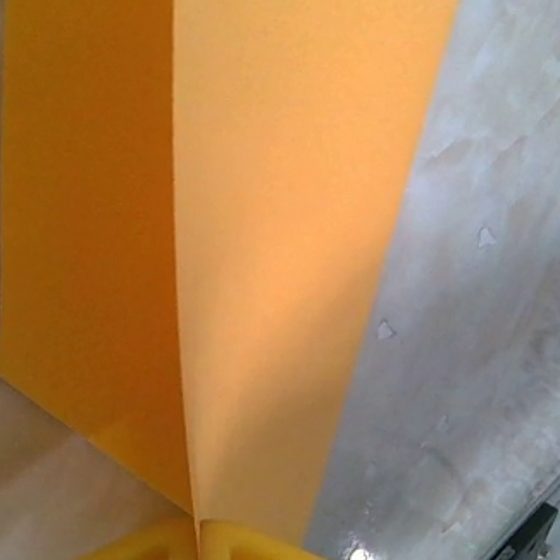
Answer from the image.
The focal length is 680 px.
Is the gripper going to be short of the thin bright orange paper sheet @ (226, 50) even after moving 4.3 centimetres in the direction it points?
no
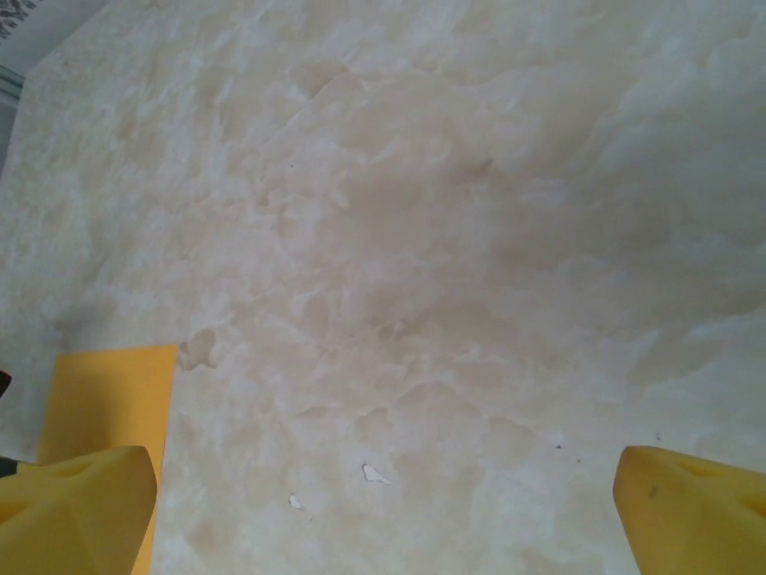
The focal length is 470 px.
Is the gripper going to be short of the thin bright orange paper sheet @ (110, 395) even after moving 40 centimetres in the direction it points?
no
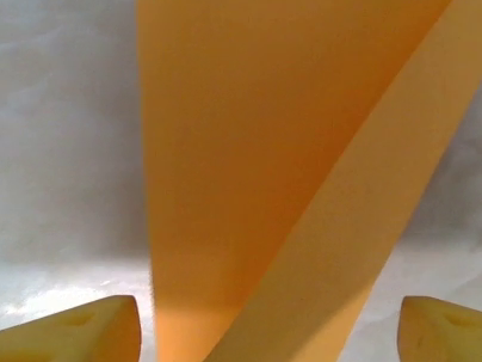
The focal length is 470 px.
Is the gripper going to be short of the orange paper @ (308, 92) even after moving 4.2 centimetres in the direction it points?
no
